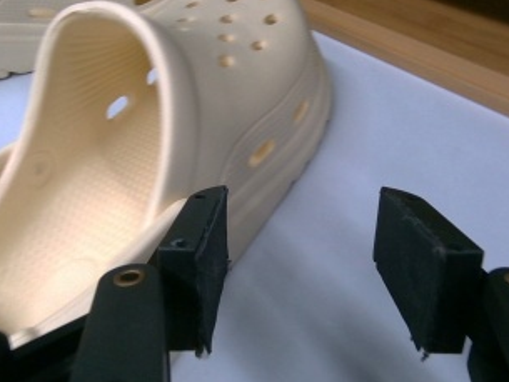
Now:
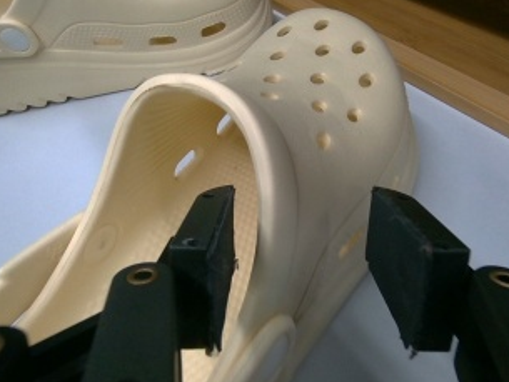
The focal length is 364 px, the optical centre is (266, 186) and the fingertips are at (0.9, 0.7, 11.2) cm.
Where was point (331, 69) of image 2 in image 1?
[239, 11]
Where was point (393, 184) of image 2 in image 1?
[301, 108]
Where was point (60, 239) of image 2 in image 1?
out of view
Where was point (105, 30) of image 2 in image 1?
[39, 2]
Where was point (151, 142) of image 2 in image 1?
[78, 77]
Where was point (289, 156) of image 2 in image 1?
[189, 71]
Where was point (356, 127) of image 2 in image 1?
[259, 54]
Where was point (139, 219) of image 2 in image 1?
[74, 151]
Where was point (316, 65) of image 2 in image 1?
[226, 9]
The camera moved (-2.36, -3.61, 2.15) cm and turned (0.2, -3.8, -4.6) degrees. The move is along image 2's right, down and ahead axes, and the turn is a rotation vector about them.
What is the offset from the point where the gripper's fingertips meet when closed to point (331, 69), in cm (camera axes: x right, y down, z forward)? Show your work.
Same point in image 1: (239, 11)
Lens distortion: small
With the camera's turn undone = (239, 11) rotated by (-0.2, 3.8, 4.6) degrees = (277, 12)
Disparity in y = 12 - 69 = -57 px
Pixels from centre = 12 - 186 = -174 px
Depth = (focal length * move down - pixels from centre * move ahead) / disparity = (364 * (-3.61) - (-174) * 2.15) / (-57) = (-1314.04 - (-374.1)) / (-57) = -939.94 / (-57) = 16.5 cm
Right of the camera = (x - centre x) * depth / focal length = (331 - 266) * 16.5 / 364 = 2.9 cm
Down from the camera = (y - centre y) * depth / focal length = (69 - 186) * 16.5 / 364 = -5.3 cm
From the fingertips = (right, down, depth) - fingertips = (2.9, -5.3, 16.5) - (0.9, 0.7, 11.2) = (2.0, -6.0, 5.3) cm
Would closing now pinch that exact spot? no
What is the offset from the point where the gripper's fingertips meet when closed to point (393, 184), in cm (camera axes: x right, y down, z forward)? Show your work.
Same point in image 1: (301, 108)
Lens distortion: small
With the camera's turn undone = (301, 108) rotated by (-0.2, 3.8, 4.6) degrees = (332, 113)
Disparity in y = 113 - 184 = -71 px
Pixels from centre = 113 - 186 = -73 px
Depth = (focal length * move down - pixels from centre * move ahead) / disparity = (364 * (-3.61) - (-73) * 2.15) / (-71) = (-1314.04 - (-156.95)) / (-71) = -1157.09 / (-71) = 16.3 cm
Right of the camera = (x - centre x) * depth / focal length = (393 - 266) * 16.3 / 364 = 5.7 cm
Down from the camera = (y - centre y) * depth / focal length = (184 - 186) * 16.3 / 364 = -0.1 cm
From the fingertips = (right, down, depth) - fingertips = (5.7, -0.1, 16.3) - (0.9, 0.7, 11.2) = (4.8, -0.8, 5.1) cm
Would closing now pinch that exact spot? no
